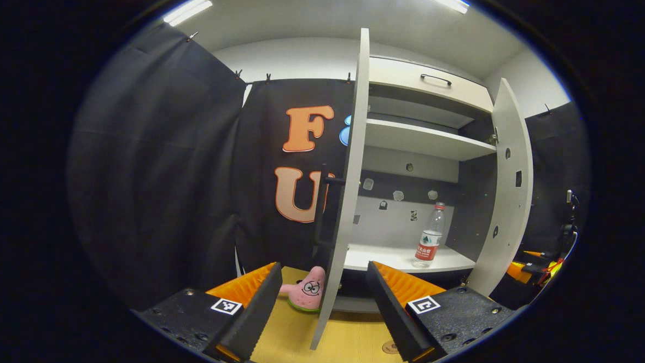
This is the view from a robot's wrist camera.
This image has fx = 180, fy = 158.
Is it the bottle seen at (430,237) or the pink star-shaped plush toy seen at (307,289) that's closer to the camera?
bottle

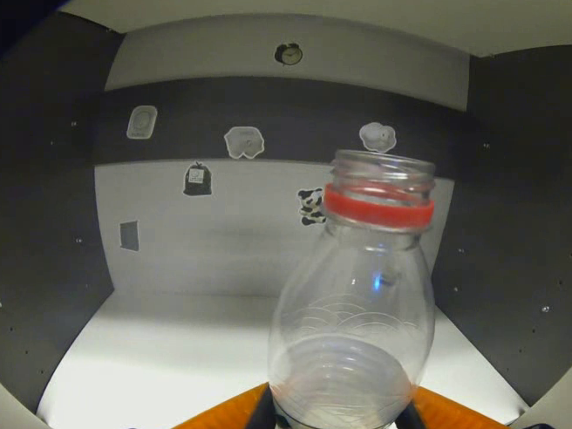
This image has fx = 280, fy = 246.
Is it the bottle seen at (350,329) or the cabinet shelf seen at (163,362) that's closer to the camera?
bottle

